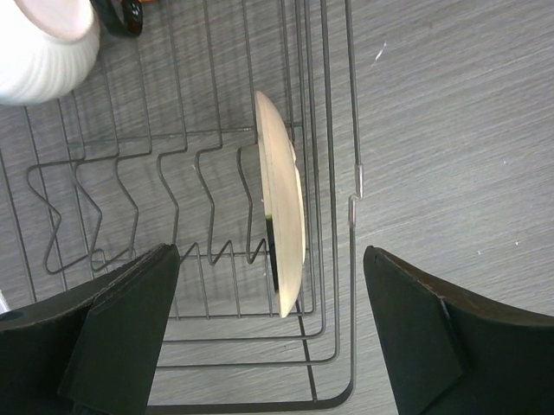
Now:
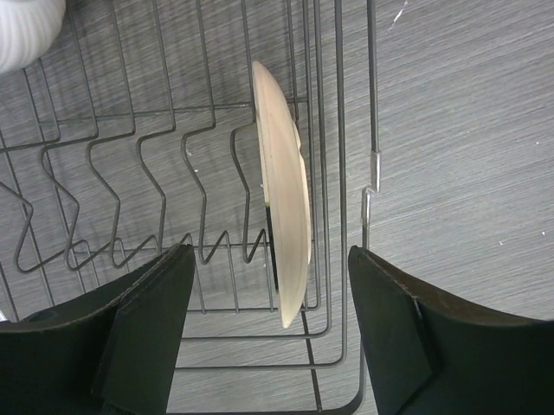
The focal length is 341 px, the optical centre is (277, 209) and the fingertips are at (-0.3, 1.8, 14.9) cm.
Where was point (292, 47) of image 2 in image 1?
[288, 80]
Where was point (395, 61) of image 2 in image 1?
[377, 92]
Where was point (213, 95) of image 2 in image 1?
[220, 120]
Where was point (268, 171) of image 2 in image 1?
[268, 182]
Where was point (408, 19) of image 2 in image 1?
[387, 58]
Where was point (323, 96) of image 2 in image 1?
[315, 121]
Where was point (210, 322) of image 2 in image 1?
[214, 326]
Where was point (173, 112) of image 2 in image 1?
[185, 135]
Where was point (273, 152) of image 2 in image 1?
[272, 165]
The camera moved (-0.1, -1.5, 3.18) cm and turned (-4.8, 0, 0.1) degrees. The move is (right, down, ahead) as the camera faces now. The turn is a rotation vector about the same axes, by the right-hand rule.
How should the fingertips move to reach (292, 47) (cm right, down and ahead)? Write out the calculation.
Same point in image 1: (288, 80)
Lens distortion: small
Without the rotation = (288, 80) rotated by (4.8, 0, -0.1) degrees = (288, 46)
Shift in x = 288 - 292 = -4 px, too small to triangulate
Estimated depth ≈ 24.9 cm
Right of the camera ≈ 1.1 cm
Down from the camera ≈ -12.0 cm
From the fingertips = (right, down, depth) - fingertips = (1.1, -12.0, 24.9) - (-0.3, 1.8, 14.9) = (1.4, -13.8, 10.0) cm
Between the fingers? no
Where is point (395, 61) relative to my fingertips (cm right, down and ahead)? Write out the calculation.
Same point in image 1: (377, 92)
Lens distortion: small
Without the rotation = (377, 92) rotated by (4.8, 0, -0.1) degrees = (380, 59)
Shift in x = 380 - 395 = -15 px
Pixels from centre = 380 - 277 = 103 px
Depth = (focal length * move right - pixels from centre * move ahead) / shift = (341 * (-0.1) - 103 * 3.18) / (-15) = (-34.1 - 327.54) / (-15) = -361.64 / (-15) = 24.1 cm
Right of the camera = (x - centre x) * depth / focal length = (395 - 277) * 24.1 / 341 = 8.3 cm
Down from the camera = (y - centre y) * depth / focal length = (61 - 209) * 24.1 / 341 = -10.5 cm
From the fingertips = (right, down, depth) - fingertips = (8.3, -10.5, 24.1) - (-0.3, 1.8, 14.9) = (8.6, -12.3, 9.2) cm
Between the fingers? no
